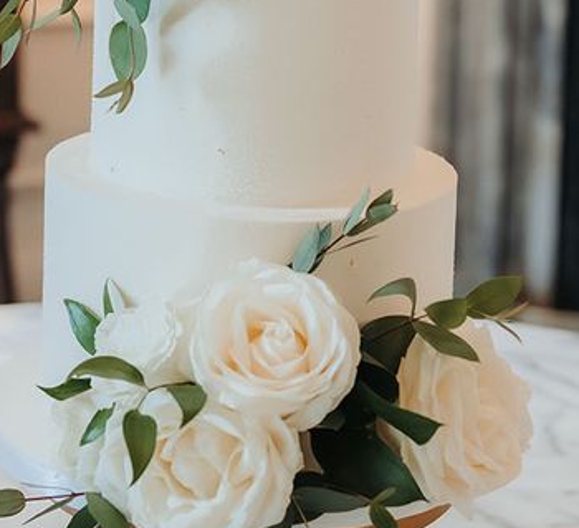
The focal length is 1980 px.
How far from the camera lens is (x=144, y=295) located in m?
1.10

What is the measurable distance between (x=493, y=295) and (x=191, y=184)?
185 mm

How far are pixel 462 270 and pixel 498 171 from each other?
8.6 inches

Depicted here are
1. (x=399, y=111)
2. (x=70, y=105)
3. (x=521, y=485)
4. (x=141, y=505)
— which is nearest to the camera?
(x=141, y=505)

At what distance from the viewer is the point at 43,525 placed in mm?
1381

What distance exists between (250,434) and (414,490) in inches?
4.3

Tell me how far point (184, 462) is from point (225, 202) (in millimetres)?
191

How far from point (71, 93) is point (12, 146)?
518mm

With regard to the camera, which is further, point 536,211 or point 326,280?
point 536,211

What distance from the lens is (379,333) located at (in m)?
1.05

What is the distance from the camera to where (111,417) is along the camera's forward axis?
98cm

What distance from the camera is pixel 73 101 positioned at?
359 cm

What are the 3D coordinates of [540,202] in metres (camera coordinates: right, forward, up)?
(0.46, 3.64, 0.11)

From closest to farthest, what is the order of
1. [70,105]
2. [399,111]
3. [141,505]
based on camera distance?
[141,505], [399,111], [70,105]

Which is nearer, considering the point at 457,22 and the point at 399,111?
the point at 399,111

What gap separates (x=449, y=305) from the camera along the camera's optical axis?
41.1 inches

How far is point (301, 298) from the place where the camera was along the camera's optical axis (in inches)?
38.7

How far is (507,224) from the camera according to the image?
3659mm

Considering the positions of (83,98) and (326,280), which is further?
(83,98)

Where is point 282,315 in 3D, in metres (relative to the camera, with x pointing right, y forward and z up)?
(0.00, 0.98, -0.03)

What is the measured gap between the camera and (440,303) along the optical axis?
104 centimetres

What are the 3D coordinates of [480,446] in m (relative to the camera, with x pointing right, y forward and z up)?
(0.10, 1.03, -0.09)

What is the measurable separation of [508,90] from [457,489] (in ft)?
8.68
